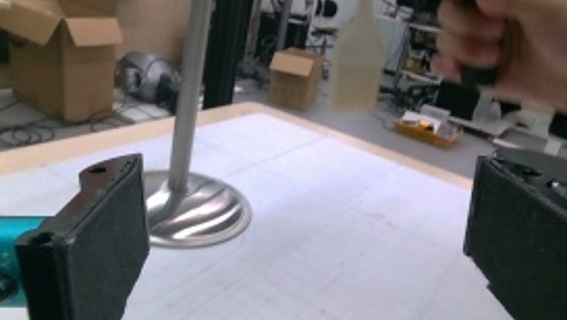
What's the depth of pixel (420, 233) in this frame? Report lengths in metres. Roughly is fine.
The z-distance from the camera to pixel (420, 233) is 0.48 m.
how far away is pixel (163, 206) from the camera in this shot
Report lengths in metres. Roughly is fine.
The z-distance from the camera to pixel (163, 206) is 0.41 m.
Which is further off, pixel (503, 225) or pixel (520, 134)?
Between pixel (503, 225) and pixel (520, 134), the one lying at greater depth is pixel (520, 134).
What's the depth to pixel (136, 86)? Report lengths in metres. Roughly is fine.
Measured from the camera, pixel (136, 86) is 2.56 m away.
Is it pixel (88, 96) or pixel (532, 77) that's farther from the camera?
Of the pair pixel (88, 96) and pixel (532, 77), the one farther out is pixel (88, 96).
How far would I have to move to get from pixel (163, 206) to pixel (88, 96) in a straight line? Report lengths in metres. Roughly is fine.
Between pixel (163, 206) and pixel (88, 96), the distance is 2.05 m.
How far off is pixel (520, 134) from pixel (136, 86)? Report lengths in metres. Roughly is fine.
The segment joining pixel (136, 86) and pixel (520, 134) has a length of 2.88 m.
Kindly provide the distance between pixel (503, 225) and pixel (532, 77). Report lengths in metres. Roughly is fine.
The distance separating pixel (503, 225) and pixel (532, 77) is roughly 0.26 m.
